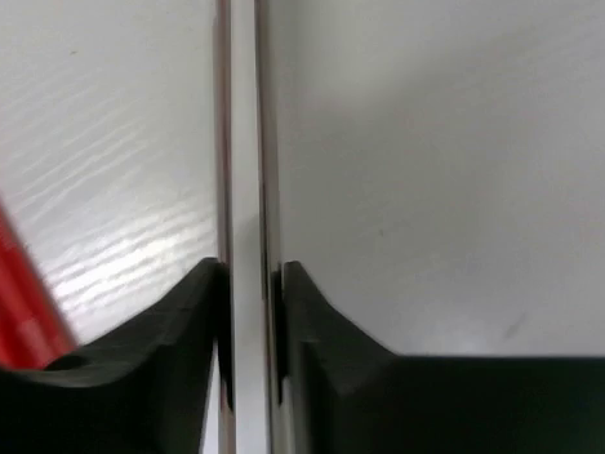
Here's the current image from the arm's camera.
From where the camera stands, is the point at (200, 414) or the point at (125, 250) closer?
the point at (200, 414)

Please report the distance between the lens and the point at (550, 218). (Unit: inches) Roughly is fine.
~7 inches

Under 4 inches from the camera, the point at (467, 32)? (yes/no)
no

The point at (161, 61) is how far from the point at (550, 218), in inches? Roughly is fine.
~5 inches

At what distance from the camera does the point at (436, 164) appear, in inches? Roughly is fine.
~7 inches

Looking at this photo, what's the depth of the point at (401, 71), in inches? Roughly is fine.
~6 inches

